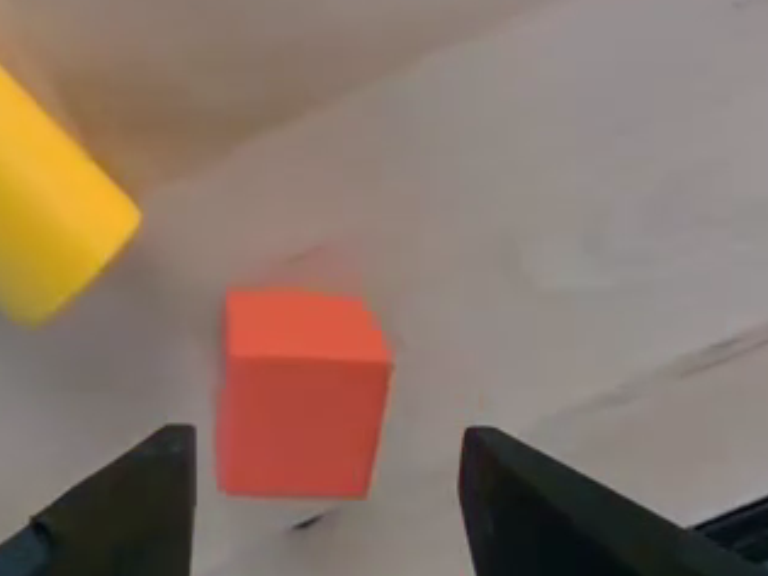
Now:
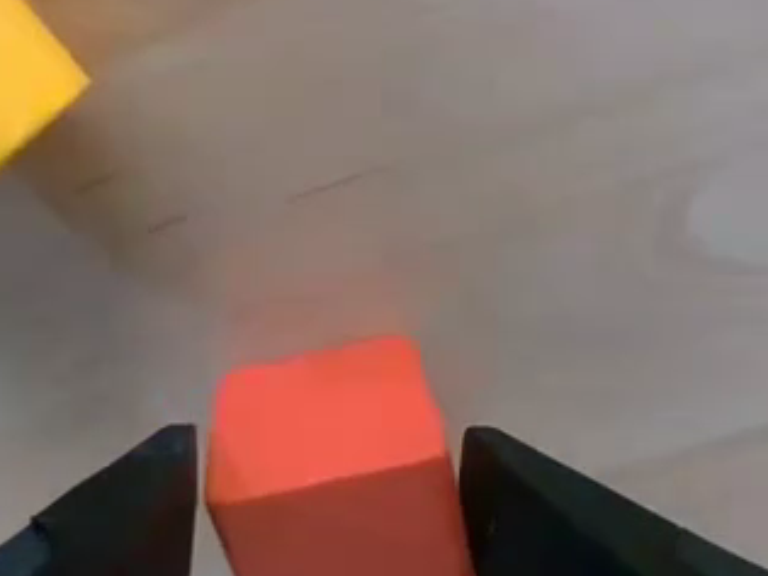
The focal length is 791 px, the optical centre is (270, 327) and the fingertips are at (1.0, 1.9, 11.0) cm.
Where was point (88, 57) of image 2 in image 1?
[137, 196]
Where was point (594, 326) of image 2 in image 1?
[478, 332]
